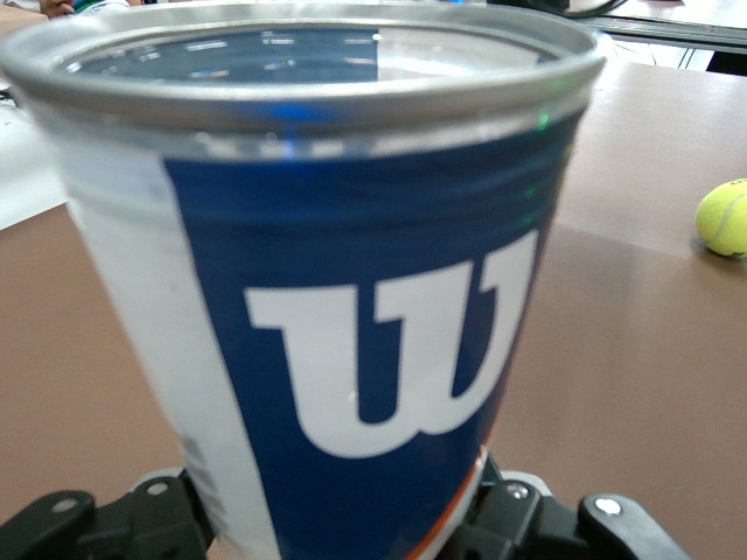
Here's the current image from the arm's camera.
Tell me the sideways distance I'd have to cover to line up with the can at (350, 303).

right 0.3 inches

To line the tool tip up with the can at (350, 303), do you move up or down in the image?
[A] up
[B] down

A

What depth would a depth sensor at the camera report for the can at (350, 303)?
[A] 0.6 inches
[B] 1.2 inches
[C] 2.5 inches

C

